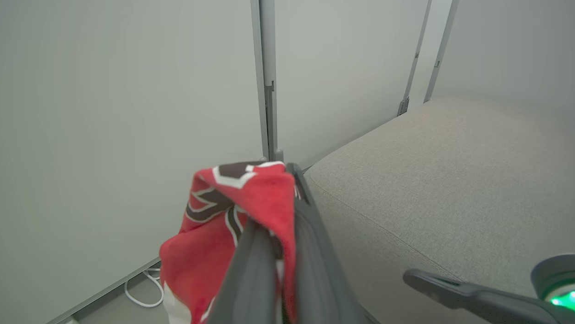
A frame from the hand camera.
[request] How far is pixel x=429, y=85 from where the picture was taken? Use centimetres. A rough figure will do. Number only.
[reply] 143
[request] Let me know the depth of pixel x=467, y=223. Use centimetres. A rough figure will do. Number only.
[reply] 39
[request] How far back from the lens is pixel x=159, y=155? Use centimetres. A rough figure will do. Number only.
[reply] 56
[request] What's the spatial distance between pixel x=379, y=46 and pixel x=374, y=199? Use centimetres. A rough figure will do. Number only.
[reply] 88
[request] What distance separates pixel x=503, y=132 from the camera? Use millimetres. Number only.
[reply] 671
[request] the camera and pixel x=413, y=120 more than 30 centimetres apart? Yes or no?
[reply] Yes
